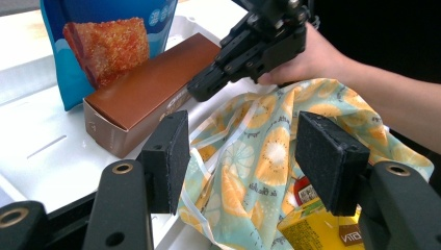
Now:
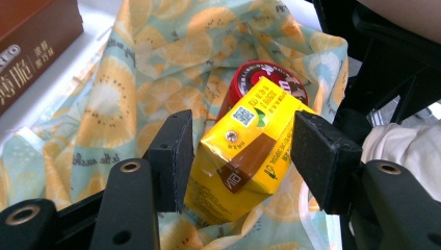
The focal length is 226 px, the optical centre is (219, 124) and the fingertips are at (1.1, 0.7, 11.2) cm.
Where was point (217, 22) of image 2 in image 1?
[328, 115]
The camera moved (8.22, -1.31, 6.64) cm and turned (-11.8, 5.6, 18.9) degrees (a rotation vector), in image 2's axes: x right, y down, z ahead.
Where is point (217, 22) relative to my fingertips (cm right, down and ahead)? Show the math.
In image 1: (328, 115)
Lens distortion: small
Without the rotation = (328, 115) rotated by (11.8, -5.6, -18.9) degrees = (290, 37)
Parallax in x = 290 - 217 = 73 px
Pixels from centre = 290 - 219 = 71 px
Depth = (focal length * move right - pixels from centre * move ahead) / parallax = (226 * 8.22 - 71 * 6.64) / 73 = (1857.72 - 471.44) / 73 = 1386.28 / 73 = 19.0 cm
Right of the camera = (x - centre x) * depth / focal length = (217 - 219) * 19.0 / 226 = -0.2 cm
Down from the camera = (y - centre y) * depth / focal length = (22 - 124) * 19.0 / 226 = -8.6 cm
From the fingertips = (right, down, depth) - fingertips = (-0.2, -8.6, 19.0) - (1.1, 0.7, 11.2) = (-1.3, -9.3, 7.8) cm
Between the fingers? no
